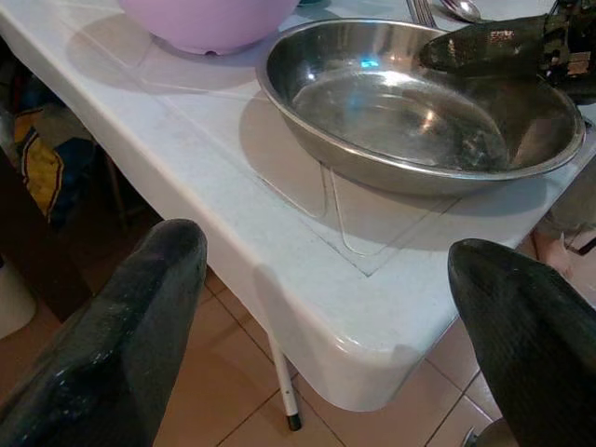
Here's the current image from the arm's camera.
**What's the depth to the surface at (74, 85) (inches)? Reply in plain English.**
The camera is separated from the surface at (74, 85) by 9.4 in.

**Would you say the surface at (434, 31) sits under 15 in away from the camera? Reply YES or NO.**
YES

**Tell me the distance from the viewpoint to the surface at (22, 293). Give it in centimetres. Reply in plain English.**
The camera is separated from the surface at (22, 293) by 83.8 cm.

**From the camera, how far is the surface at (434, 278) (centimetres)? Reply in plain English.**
The surface at (434, 278) lies at roughly 15.2 cm from the camera.

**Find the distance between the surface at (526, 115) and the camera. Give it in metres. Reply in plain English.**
The surface at (526, 115) lies at roughly 0.215 m from the camera.

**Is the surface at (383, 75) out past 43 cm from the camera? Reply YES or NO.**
NO

